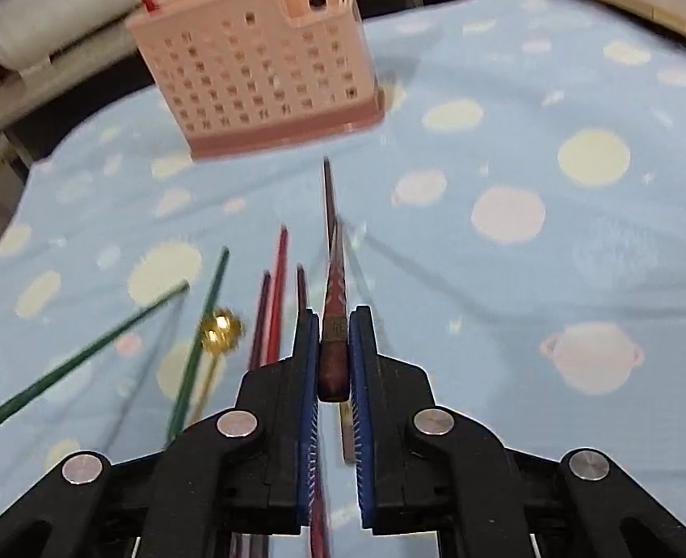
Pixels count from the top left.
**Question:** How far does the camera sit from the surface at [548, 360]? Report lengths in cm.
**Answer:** 23.5 cm.

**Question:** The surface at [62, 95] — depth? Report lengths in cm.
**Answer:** 67.6 cm.

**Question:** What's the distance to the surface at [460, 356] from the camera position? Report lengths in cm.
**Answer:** 25.2 cm.

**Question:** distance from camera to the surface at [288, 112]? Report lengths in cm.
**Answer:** 40.1 cm.

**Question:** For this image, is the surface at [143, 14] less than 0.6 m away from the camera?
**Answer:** Yep.

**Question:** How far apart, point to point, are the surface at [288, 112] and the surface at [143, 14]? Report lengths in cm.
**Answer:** 16.1 cm.

